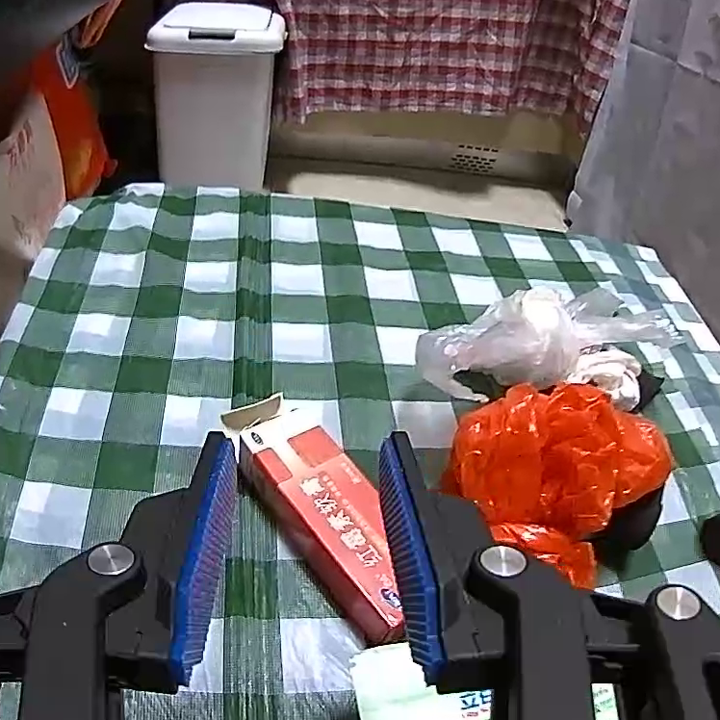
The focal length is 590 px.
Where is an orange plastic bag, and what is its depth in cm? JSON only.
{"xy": [557, 461], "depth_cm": 19.3}
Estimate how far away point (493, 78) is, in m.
1.009
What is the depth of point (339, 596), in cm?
20.9
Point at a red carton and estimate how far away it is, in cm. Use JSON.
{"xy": [321, 500], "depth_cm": 22.4}
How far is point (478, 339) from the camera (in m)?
0.248
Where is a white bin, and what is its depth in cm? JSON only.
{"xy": [215, 52], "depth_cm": 75.5}
